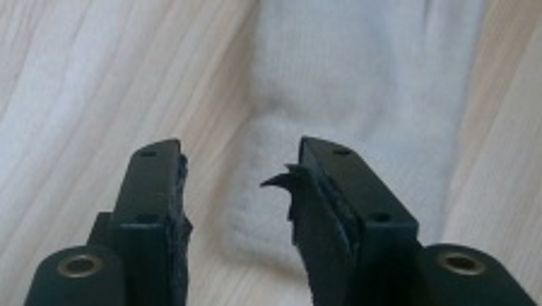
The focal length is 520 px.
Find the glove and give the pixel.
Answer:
[369, 37]

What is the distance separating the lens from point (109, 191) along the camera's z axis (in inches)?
7.16

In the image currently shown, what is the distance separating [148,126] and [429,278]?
140 mm

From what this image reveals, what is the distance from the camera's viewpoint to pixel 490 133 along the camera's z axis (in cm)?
22.4

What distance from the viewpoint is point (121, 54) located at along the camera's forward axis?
0.662 ft

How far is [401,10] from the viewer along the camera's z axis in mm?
218

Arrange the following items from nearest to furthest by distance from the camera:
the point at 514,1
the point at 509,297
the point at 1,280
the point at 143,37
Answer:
the point at 509,297 → the point at 1,280 → the point at 143,37 → the point at 514,1

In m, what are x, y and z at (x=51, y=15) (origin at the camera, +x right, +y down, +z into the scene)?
(-0.087, -0.054, 0.201)

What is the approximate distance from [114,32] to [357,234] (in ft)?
0.512

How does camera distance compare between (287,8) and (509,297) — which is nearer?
(509,297)

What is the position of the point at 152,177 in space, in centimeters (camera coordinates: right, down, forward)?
(-2.2, 0.5, 9.6)

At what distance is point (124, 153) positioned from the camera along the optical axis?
0.188 meters

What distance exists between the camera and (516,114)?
0.757ft

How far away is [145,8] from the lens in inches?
8.32

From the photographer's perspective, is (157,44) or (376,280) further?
(157,44)

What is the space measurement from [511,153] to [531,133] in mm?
13

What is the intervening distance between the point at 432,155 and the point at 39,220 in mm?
146

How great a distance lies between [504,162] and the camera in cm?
22.1
